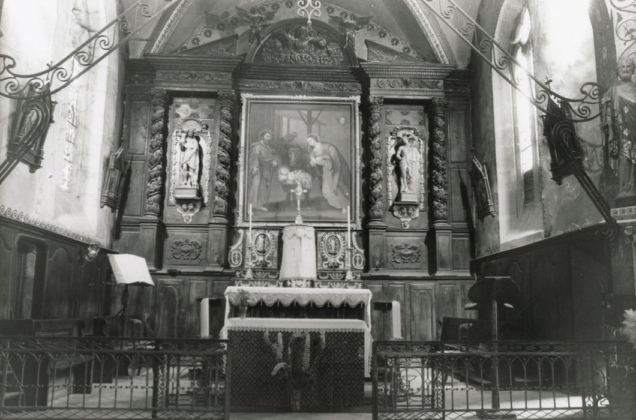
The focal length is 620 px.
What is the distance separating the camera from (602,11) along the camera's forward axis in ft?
20.4

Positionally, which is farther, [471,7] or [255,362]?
[471,7]

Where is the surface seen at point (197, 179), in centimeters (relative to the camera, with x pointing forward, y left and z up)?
(1041, 204, 52)

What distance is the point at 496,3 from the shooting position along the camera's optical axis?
9859 millimetres

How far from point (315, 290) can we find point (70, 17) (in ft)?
16.4

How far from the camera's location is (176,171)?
414 inches

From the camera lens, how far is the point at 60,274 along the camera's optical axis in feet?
24.9

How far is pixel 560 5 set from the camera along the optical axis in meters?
7.75

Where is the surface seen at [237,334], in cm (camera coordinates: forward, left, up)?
(596, 78, -121)

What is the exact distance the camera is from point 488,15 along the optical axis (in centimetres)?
1013

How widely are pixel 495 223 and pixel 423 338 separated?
2182mm

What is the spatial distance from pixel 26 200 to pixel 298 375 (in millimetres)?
3672

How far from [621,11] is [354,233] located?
18.2 feet

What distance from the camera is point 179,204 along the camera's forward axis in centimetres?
1045

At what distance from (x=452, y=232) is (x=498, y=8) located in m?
3.70

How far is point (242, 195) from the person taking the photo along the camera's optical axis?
1041 cm

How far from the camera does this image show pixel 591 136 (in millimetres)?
6645

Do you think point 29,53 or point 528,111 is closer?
point 29,53

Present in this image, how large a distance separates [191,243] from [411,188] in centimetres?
385

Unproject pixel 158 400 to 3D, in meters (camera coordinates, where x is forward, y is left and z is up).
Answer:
(5.89, 1.53, -1.83)

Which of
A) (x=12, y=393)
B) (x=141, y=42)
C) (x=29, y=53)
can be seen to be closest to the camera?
(x=12, y=393)

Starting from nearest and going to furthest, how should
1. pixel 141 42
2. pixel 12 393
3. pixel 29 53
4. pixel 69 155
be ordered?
pixel 12 393 < pixel 29 53 < pixel 69 155 < pixel 141 42
